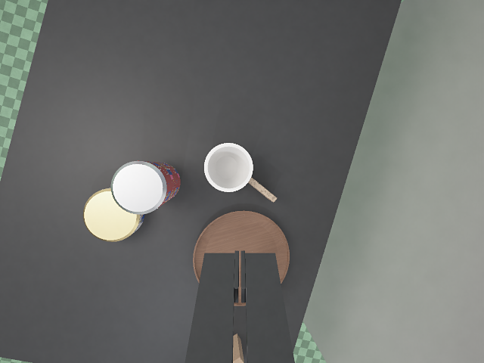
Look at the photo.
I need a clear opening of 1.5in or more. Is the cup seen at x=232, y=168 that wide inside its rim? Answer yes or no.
yes
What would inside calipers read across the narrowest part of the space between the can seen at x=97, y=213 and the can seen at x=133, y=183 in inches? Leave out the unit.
0.4
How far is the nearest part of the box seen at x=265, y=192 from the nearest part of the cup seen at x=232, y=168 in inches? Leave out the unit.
0.2
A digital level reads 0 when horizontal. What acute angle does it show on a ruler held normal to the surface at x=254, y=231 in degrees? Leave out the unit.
90
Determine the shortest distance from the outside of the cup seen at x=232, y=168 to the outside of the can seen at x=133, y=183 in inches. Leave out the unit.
1.8
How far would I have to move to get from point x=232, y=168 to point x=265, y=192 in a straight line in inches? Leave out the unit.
3.0
